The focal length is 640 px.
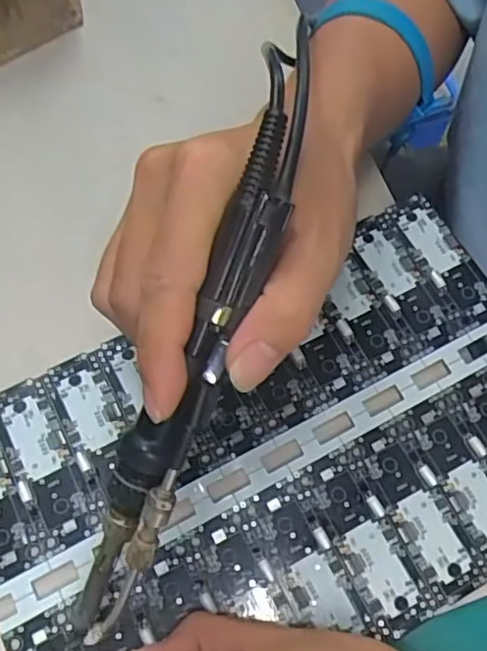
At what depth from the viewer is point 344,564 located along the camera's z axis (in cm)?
27.4

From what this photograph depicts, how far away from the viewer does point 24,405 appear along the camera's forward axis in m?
0.30

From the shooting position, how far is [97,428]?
0.972 feet

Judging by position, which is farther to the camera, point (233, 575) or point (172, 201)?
point (233, 575)

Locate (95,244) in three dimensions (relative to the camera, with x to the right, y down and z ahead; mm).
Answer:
(-79, -43, 346)

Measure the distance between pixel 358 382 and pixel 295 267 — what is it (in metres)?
0.10

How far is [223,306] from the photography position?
0.22m

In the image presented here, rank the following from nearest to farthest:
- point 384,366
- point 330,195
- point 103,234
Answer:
1. point 330,195
2. point 384,366
3. point 103,234

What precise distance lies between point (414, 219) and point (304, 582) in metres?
0.19

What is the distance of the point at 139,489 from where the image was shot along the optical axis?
231 millimetres

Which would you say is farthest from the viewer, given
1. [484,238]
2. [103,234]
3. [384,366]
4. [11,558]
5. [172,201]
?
[484,238]

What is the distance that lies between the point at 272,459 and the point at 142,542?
0.273 feet

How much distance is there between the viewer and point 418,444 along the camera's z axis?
29.5 cm

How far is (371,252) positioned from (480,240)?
120 mm

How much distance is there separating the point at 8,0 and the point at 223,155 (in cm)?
20.9

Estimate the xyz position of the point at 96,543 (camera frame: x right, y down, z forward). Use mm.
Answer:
(-63, 94, 277)

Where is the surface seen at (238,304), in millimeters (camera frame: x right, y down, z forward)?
(-2, -7, 221)

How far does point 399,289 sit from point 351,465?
9.5 cm

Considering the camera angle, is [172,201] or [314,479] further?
[314,479]

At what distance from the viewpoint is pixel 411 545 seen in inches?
10.95

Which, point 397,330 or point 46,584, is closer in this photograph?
point 46,584

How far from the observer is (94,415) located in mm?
299

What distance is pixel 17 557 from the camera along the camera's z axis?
0.28 meters
